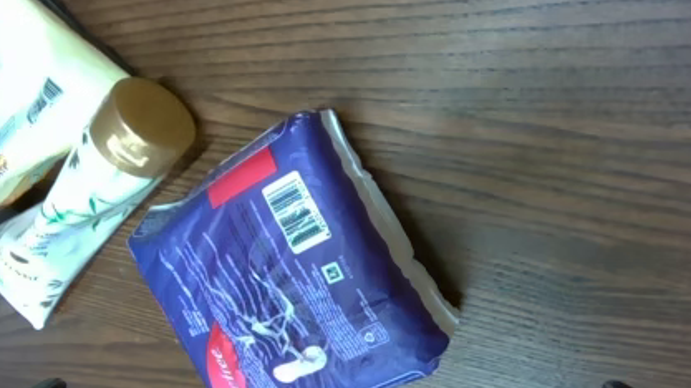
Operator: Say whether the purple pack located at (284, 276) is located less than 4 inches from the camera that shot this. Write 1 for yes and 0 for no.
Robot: 0
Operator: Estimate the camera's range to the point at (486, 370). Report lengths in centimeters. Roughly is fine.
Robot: Maybe 28 centimeters.
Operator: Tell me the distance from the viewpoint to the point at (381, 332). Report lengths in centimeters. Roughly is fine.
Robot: Roughly 23 centimeters.
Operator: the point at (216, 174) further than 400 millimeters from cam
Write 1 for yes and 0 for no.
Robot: 0
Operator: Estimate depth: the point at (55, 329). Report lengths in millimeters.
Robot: Around 384 millimeters.
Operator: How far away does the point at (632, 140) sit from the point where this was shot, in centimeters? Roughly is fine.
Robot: Looks like 23 centimeters.
